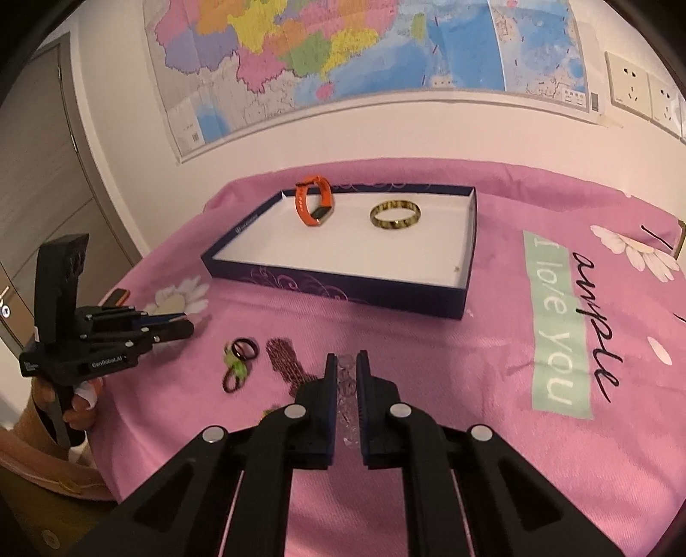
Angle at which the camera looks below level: 38 deg
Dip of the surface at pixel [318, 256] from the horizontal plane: 1 deg
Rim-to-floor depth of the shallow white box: 29 millimetres
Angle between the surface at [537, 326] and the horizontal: 0 deg
